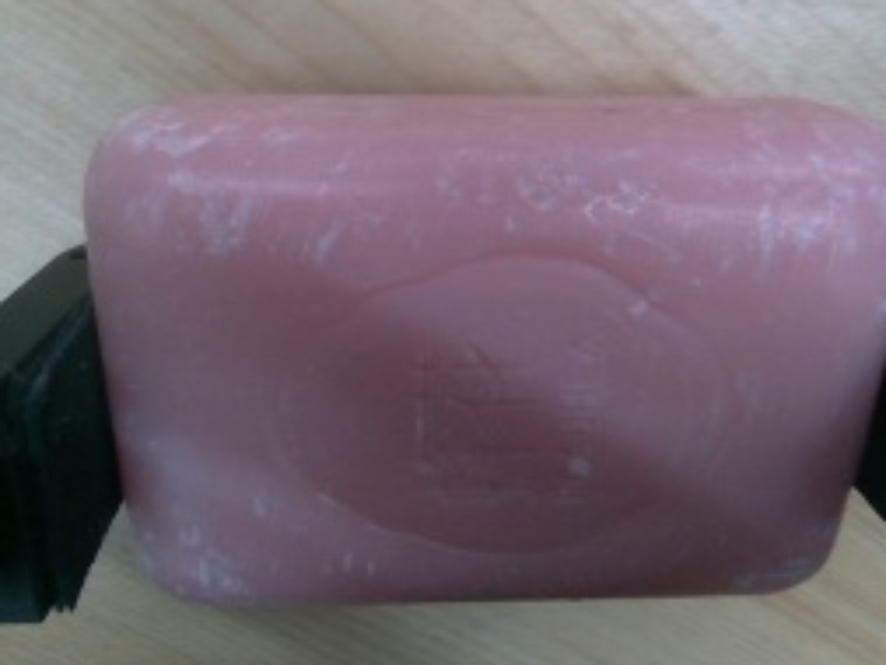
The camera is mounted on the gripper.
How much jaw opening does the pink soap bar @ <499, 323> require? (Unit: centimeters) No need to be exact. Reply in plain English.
Side to side, the width of the pink soap bar @ <499, 323> is about 5 centimeters.

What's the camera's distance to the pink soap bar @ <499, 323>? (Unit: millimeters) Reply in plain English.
The distance from the camera to the pink soap bar @ <499, 323> is 64 millimeters.

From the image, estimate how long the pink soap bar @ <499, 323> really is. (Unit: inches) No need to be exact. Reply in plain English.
From one end to the other, the pink soap bar @ <499, 323> is roughly 3 inches.

